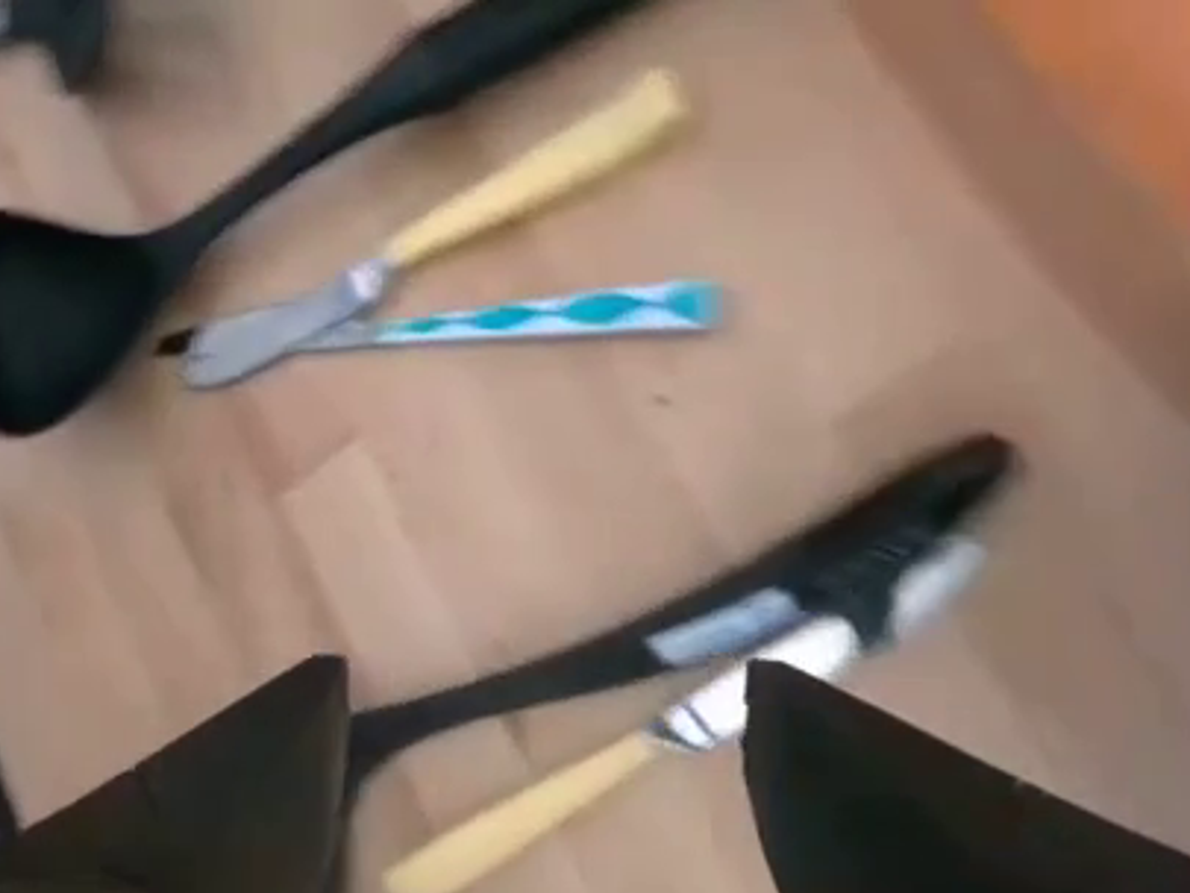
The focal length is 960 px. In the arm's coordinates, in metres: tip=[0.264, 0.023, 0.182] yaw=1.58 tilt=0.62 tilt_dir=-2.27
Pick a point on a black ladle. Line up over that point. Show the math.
Black ladle: at (48, 292)
Where the gripper would land: (804, 620)
Error right in the picture ~ -0.283 m
Error up in the picture ~ 0.124 m
Picture right, in the arm's axes = (cos(yaw), sin(yaw)) = (cos(1.58), sin(1.58)) = (-0.009, 1.000)
Picture up, in the arm's axes = (-sin(yaw), cos(yaw)) = (-1.000, -0.009)
Move = error right * picture right + error up * picture up = -0.283 * (-0.009, 1.000) + 0.124 * (-1.000, -0.009) = (-0.121, -0.284) m
Target = tip + move = (0.264, 0.023) + (-0.121, -0.284) = (0.143, -0.261) m
Length of the move = sqrt((-0.121)**2 + (-0.284)**2) = 0.309 m
Already lined up (within 0.02 m)? 0.309 >= 0.02, so no
